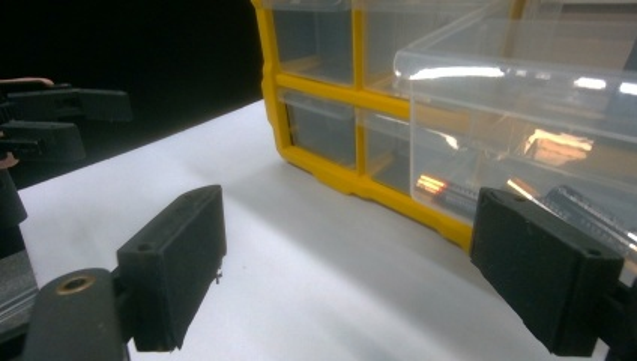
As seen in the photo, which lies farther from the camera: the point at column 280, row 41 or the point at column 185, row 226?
the point at column 280, row 41
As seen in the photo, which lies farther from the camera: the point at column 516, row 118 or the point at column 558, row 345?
the point at column 516, row 118
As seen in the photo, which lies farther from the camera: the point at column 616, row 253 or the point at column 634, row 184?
the point at column 634, row 184
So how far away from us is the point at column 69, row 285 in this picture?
about 61 millimetres
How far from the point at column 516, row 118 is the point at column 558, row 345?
about 73 millimetres
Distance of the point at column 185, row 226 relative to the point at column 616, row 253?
about 88 millimetres
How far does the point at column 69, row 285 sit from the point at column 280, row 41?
about 346 millimetres
